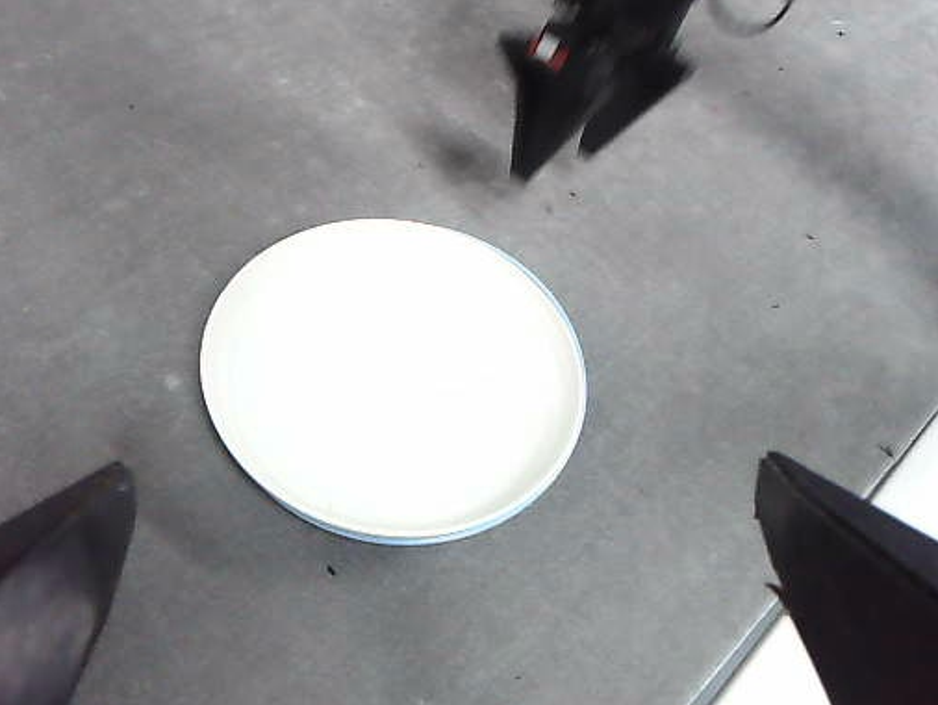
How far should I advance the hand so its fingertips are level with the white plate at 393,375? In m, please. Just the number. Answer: 0.323
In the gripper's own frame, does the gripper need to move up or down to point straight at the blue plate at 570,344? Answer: down
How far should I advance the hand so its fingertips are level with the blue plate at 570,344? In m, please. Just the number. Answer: 0.342
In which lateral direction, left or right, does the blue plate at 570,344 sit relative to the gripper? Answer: right
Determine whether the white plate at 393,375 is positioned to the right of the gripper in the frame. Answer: No
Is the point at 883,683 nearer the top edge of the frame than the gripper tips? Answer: No
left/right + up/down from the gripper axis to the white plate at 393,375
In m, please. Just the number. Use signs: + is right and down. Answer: (-0.033, 0.148)
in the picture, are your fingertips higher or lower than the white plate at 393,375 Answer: Lower
